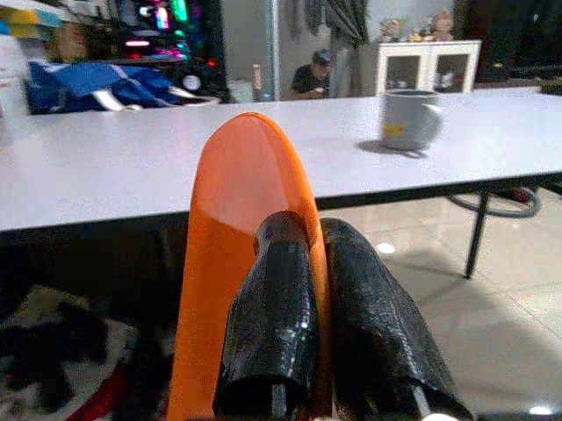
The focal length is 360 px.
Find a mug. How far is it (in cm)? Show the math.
Pixel: (413, 117)
Endpoints: (382, 119), (442, 119)
Size in the image = 442 − 382 = 60 px
Physical size ≈ 8.3 cm
Depth = focal length × physical size ÷ size in the image = 360 × 8.3 ÷ 60 = 49.8 cm
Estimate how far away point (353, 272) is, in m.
0.068
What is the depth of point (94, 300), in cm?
92.5
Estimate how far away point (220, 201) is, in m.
0.168
